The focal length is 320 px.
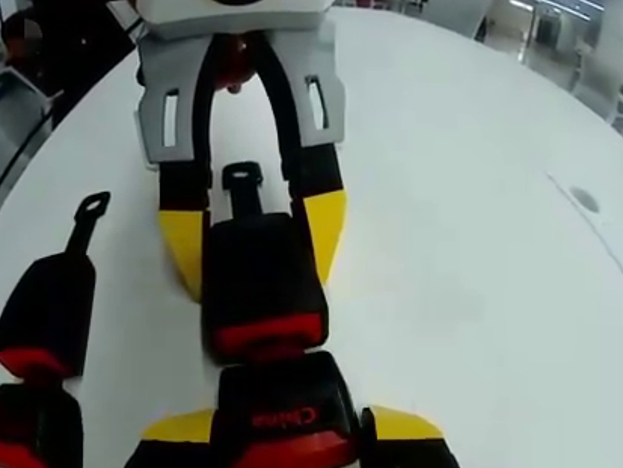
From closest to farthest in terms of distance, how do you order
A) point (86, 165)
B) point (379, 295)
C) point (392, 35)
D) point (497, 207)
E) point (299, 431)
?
point (299, 431) → point (379, 295) → point (497, 207) → point (86, 165) → point (392, 35)

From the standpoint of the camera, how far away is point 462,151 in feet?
0.93

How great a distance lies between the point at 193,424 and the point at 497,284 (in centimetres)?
17.6

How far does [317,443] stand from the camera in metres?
0.09

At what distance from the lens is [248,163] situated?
22.8 cm

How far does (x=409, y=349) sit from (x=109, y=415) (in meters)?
0.14

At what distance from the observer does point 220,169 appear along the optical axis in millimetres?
240

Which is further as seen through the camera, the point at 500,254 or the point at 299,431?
the point at 500,254

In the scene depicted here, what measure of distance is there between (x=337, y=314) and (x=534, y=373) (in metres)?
0.12

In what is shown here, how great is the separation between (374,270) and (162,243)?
128 millimetres

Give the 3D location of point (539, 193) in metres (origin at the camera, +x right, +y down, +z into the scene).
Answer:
(0.217, -0.045, 0.247)

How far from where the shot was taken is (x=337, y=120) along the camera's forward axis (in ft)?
0.47

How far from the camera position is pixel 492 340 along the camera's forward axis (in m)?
0.14

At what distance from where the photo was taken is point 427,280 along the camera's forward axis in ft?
0.56

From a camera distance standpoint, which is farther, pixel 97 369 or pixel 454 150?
pixel 454 150

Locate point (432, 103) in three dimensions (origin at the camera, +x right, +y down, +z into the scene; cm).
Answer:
(15.7, -17.1, 37.0)

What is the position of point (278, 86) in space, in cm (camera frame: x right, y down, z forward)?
(-1.4, -7.0, 13.9)

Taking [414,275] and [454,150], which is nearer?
[414,275]

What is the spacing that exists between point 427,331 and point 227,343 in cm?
9.6

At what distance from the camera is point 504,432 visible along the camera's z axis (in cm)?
10.7

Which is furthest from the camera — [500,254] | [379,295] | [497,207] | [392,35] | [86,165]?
[392,35]

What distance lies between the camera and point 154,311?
5.82 inches

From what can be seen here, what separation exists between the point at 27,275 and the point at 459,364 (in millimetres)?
236
